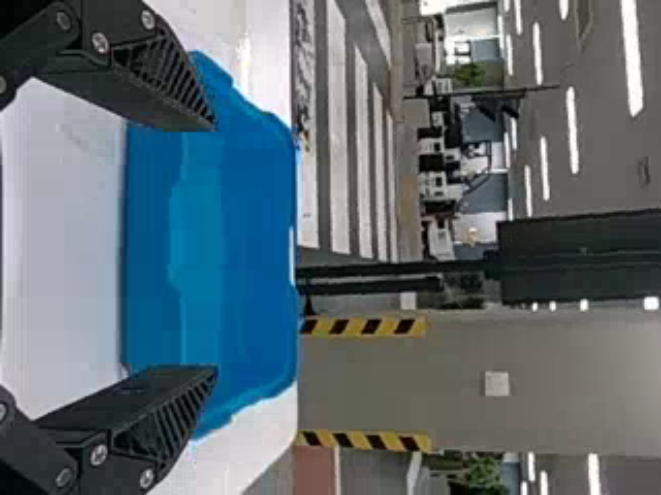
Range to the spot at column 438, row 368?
2.41 m from the camera.
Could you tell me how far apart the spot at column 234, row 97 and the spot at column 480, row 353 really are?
About 2.21 m apart.
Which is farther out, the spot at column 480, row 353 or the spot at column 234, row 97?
the spot at column 480, row 353
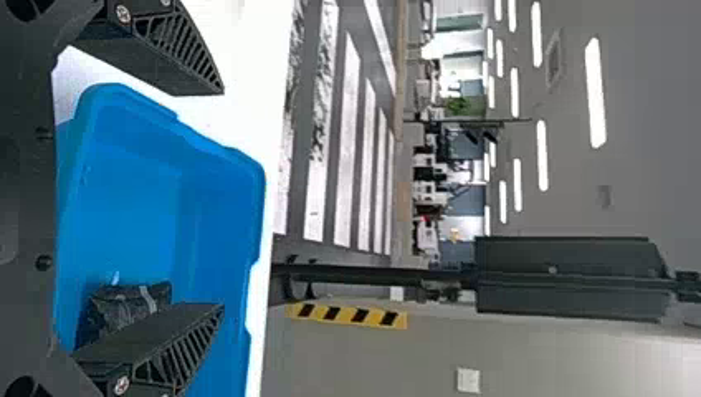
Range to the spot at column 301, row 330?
2.42 m from the camera.
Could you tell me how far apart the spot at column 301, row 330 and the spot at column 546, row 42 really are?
About 6.12 m apart.
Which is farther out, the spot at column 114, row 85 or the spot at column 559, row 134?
the spot at column 559, row 134
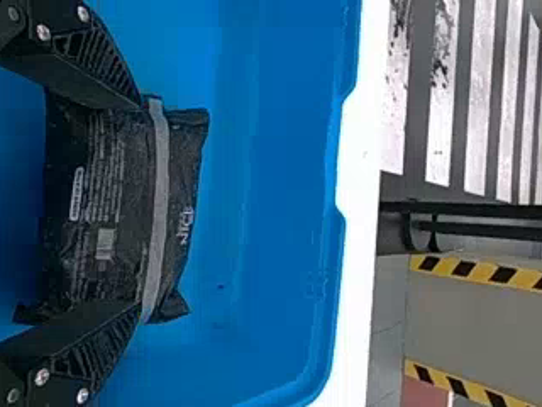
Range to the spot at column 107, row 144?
0.17 m from the camera.
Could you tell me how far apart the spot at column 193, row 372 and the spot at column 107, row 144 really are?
About 0.14 m apart.
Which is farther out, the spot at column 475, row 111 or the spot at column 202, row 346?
the spot at column 475, row 111
